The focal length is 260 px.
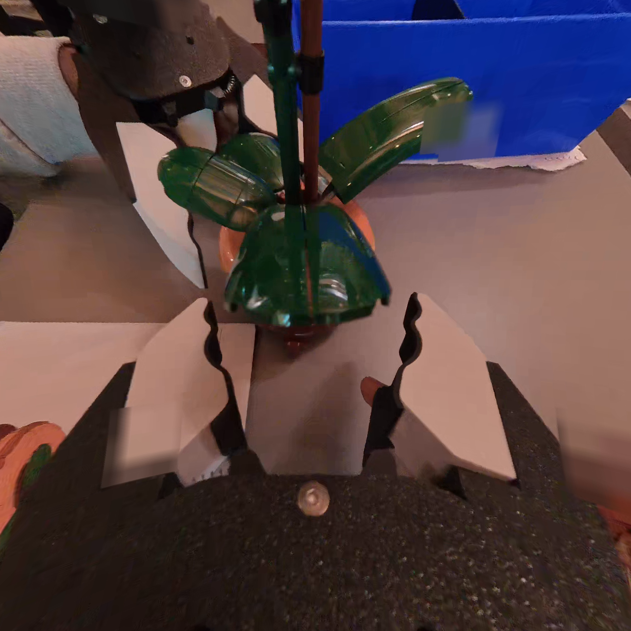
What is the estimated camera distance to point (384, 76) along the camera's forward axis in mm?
185

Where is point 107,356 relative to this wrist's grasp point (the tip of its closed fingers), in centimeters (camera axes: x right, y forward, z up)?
(-13.7, 3.3, -3.8)

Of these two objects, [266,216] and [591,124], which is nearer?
[266,216]

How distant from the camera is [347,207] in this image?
0.14m

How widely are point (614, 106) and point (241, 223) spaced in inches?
13.18

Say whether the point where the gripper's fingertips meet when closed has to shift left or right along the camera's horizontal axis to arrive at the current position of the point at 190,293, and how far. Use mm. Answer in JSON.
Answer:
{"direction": "left", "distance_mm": 92}

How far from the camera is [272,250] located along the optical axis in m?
0.08

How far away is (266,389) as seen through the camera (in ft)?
0.56

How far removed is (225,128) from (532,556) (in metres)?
0.23

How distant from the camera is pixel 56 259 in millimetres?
209

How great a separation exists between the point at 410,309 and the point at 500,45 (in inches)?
7.81

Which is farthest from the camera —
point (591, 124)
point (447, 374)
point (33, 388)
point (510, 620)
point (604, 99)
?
point (591, 124)

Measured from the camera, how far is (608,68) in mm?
194

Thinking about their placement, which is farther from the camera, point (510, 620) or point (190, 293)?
point (190, 293)

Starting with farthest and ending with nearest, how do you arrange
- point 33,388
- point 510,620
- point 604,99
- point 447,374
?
point 604,99 → point 33,388 → point 447,374 → point 510,620

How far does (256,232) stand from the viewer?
0.09 metres

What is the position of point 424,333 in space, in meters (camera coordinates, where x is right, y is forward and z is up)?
(0.040, 0.097, -0.006)

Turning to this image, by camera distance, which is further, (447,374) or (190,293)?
(190,293)

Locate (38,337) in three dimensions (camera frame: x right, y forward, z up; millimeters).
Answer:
(-188, 180, -15)

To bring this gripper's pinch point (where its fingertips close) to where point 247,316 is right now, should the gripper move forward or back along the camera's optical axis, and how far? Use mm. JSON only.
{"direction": "forward", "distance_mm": 48}

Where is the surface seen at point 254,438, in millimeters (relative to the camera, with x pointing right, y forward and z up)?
(-36, 157, -73)

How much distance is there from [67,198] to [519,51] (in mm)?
371

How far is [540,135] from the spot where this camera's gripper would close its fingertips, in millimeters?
279

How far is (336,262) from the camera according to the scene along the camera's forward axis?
0.08 metres

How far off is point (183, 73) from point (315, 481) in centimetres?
20.2

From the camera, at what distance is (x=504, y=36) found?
0.17 meters
